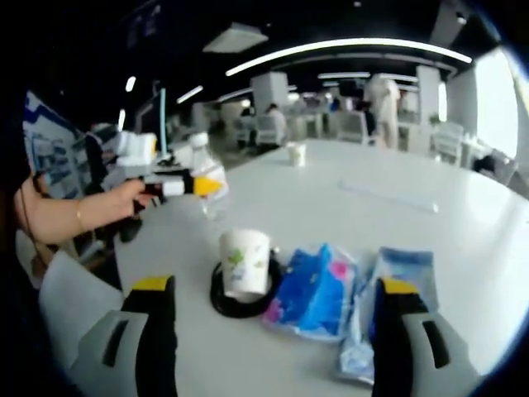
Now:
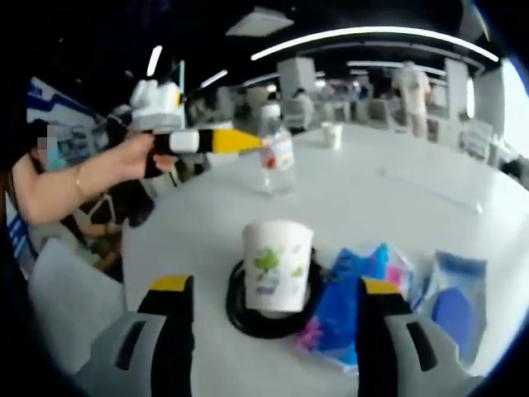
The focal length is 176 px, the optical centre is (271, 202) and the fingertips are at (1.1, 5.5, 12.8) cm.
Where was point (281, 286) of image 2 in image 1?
[247, 274]
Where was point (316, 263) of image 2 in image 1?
[275, 260]
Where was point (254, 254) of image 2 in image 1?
[228, 253]
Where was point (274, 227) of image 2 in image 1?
[240, 234]
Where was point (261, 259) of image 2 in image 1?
[232, 256]
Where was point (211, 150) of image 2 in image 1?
[191, 191]
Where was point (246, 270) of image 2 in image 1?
[223, 265]
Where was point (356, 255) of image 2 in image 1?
[306, 253]
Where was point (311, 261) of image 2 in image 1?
[270, 258]
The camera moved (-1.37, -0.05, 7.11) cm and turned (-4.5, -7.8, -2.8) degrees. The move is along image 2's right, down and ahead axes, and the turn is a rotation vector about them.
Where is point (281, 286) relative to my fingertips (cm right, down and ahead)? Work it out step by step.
Same point in image 1: (247, 274)
Lens distortion: small
Corrected for the turn = (247, 274) rotated by (4.5, 7.8, 2.8) degrees = (268, 257)
Shift in y = 257 - 286 = -29 px
Pixels from centre = 257 - 202 = 55 px
Depth = (focal length * move down - pixels from centre * move ahead) / shift = (176 * (-0.05) - 55 * 7.11) / (-29) = (-8.8 - 391.05) / (-29) = -399.85 / (-29) = 13.8 cm
Right of the camera ~ 0.9 cm
Down from the camera ~ 7.3 cm
From the fingertips = (right, down, depth) - fingertips = (0.9, 7.3, 13.8) - (1.1, 5.5, 12.8) = (-0.2, 1.8, 1.0) cm
If I closed now, would that point be between the fingertips? maybe
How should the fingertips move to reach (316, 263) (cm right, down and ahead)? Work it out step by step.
Same point in image 1: (275, 260)
Lens distortion: too large to triangulate
Estimated depth ~ 19.2 cm
Right of the camera ~ 5.2 cm
Down from the camera ~ 7.2 cm
From the fingertips = (right, down, depth) - fingertips = (5.2, 7.2, 19.2) - (1.1, 5.5, 12.8) = (4.1, 1.7, 6.4) cm
If I closed now, would that point be between the fingertips? no
